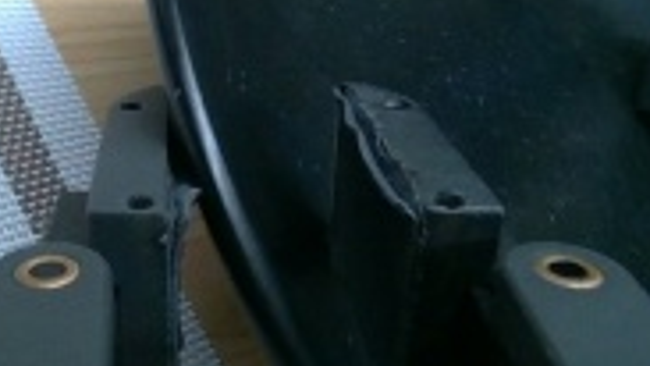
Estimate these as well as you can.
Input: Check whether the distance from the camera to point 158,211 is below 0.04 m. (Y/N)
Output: N
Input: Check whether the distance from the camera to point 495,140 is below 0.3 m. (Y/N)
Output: Y
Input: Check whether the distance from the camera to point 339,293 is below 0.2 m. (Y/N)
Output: Y
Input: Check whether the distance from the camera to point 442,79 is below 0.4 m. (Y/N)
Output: Y
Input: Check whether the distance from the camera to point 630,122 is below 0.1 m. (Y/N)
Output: N
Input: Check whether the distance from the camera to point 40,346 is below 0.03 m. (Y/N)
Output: N
